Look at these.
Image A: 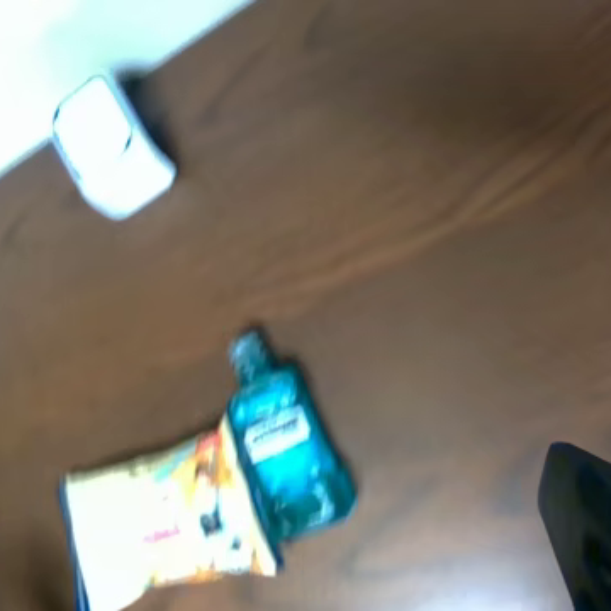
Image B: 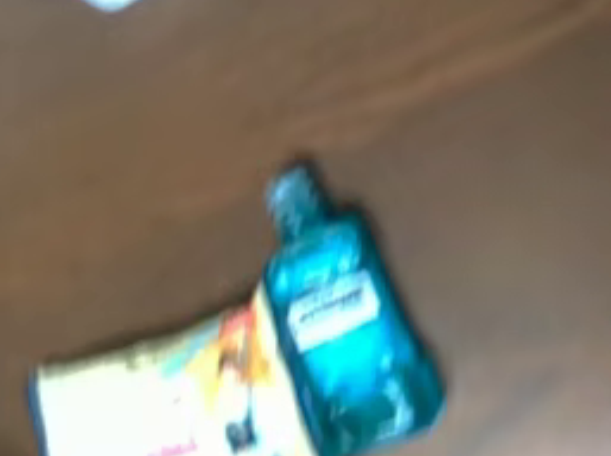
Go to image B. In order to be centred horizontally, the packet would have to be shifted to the right.
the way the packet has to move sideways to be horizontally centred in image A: right.
